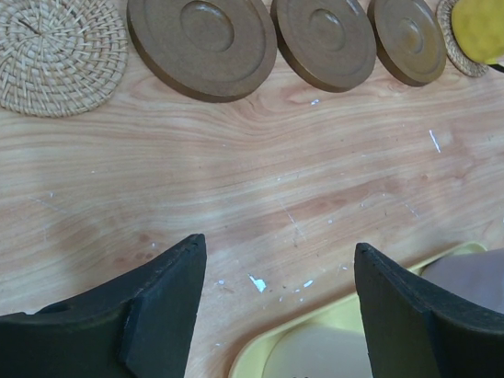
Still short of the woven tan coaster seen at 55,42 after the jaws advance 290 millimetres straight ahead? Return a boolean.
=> False
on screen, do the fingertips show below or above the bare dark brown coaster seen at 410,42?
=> Below.
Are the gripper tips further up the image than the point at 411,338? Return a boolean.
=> True.
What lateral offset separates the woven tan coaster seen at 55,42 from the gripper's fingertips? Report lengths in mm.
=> Left 135 millimetres.
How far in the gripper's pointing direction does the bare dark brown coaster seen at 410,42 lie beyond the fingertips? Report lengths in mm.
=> Roughly 293 millimetres.
